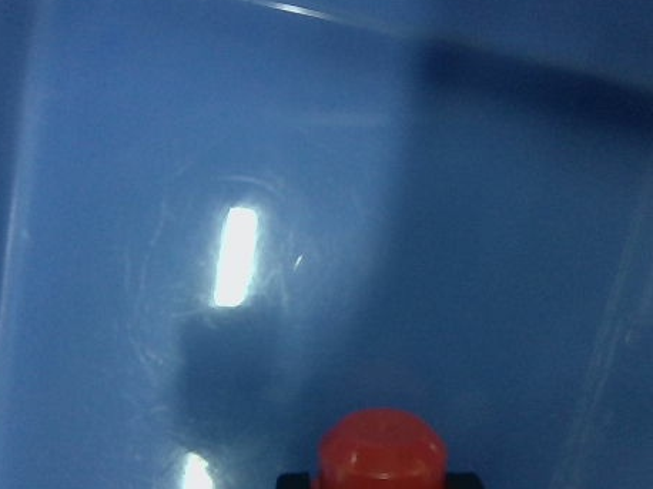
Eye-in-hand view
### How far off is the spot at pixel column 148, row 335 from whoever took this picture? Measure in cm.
15.5

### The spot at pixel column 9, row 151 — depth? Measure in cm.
14.5

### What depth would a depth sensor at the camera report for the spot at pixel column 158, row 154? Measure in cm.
14.8

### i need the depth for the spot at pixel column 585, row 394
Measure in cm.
15.5

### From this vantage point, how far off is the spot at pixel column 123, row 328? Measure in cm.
15.5

